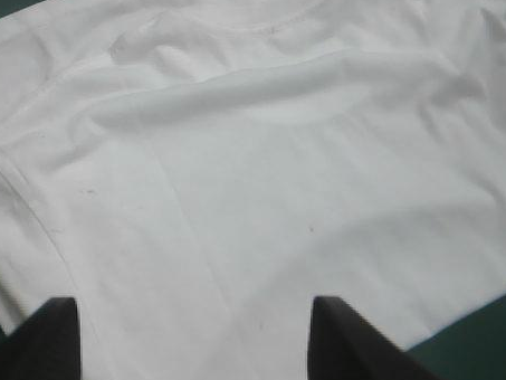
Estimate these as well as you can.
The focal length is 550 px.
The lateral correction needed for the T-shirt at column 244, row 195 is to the right.
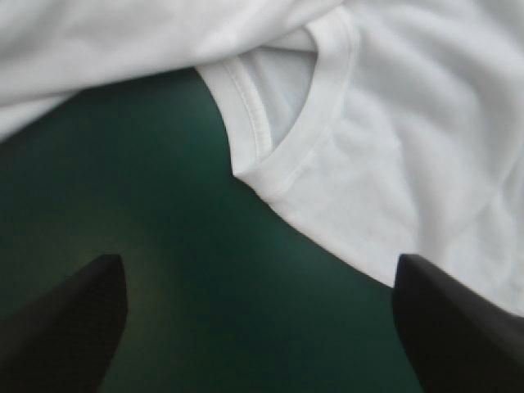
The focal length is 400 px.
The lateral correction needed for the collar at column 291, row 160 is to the right.
